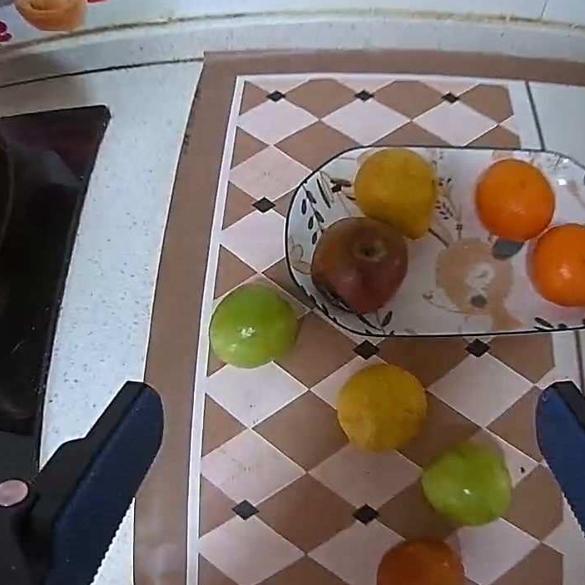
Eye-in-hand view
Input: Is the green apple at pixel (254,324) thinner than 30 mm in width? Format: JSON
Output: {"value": false}
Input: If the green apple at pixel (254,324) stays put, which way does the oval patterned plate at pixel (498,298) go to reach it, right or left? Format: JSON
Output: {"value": "left"}
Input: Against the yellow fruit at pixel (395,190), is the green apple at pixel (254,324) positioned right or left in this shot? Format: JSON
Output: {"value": "left"}
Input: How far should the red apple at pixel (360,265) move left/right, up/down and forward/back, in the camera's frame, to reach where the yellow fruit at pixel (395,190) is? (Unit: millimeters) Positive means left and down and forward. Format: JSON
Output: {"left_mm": -25, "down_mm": -51, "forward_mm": 28}
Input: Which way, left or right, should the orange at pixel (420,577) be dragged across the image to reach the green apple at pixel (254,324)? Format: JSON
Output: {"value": "left"}
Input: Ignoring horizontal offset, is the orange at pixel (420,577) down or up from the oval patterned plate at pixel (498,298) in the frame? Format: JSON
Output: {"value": "down"}
